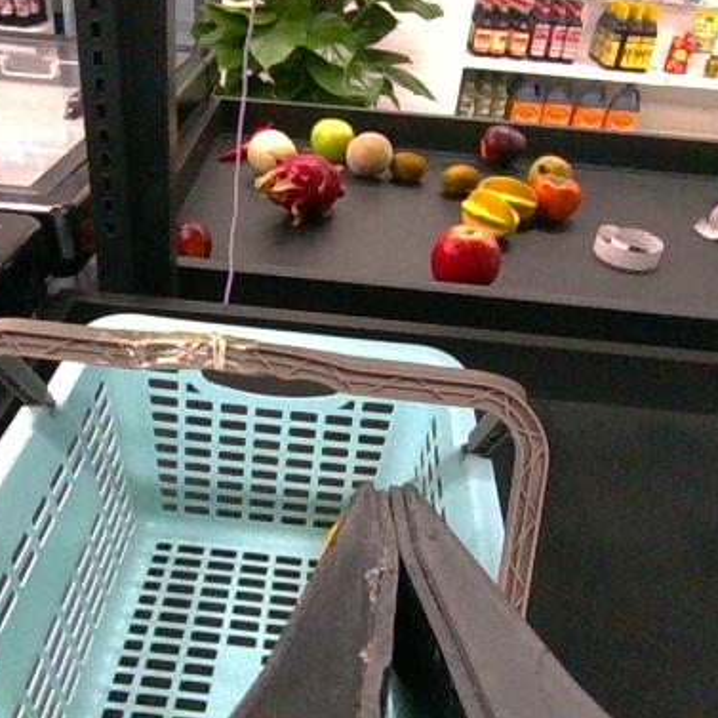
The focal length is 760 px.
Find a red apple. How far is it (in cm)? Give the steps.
Position in the image: (465, 258)
Opposite edges: (433, 251), (501, 257)
Span in the image = √((501 - 433)² + (257 - 251)²) = 68 px
Physical span ≈ 9.4 cm
Depth = focal length · physical span / span in the image = 760 · 9.4 / 68 = 105.1 cm
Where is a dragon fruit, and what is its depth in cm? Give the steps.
Position in the image: (303, 183)
Opposite edges: (283, 161), (331, 212)
Span in the image = √((331 - 283)² + (212 - 161)²) = 70 px
Physical span ≈ 11.2 cm
Depth = focal length · physical span / span in the image = 760 · 11.2 / 70 = 121.6 cm
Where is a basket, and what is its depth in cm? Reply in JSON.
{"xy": [119, 578], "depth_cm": 60.4}
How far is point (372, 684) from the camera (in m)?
0.064
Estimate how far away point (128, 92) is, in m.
0.761
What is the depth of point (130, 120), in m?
0.778
